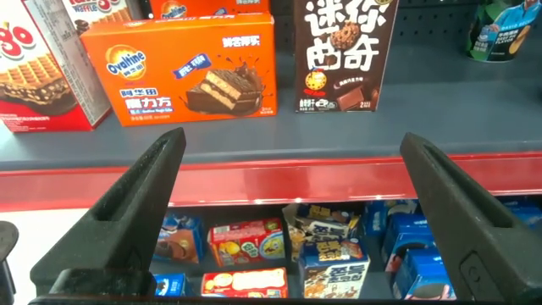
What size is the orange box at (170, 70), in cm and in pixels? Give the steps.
Physical span: about 16.6 cm
Endpoints: (99, 76), (274, 63)
Span in pixels = sqrt((274 - 99)^2 + (76 - 63)^2) = 175 px
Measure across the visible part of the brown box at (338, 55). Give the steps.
Physical span: about 8.4 cm
Endpoints: (295, 55), (386, 55)
Span in pixels = 386 - 295 = 91 px
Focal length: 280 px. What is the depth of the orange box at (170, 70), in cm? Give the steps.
Depth = focal length * physical span / span in pixels = 280 * 16.6 / 175 = 26.6 cm
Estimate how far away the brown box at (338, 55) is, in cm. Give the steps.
Depth = focal length * physical span / span in pixels = 280 * 8.4 / 91 = 25.8 cm
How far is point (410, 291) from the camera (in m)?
0.463
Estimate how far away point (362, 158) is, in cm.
24.4
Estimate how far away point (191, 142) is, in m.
0.262
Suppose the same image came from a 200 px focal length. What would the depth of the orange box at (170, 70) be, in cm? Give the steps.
Depth = focal length * physical span / span in pixels = 200 * 16.6 / 175 = 19.0 cm
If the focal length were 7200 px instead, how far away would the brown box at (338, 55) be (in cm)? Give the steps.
Depth = focal length * physical span / span in pixels = 7200 * 8.4 / 91 = 664.6 cm
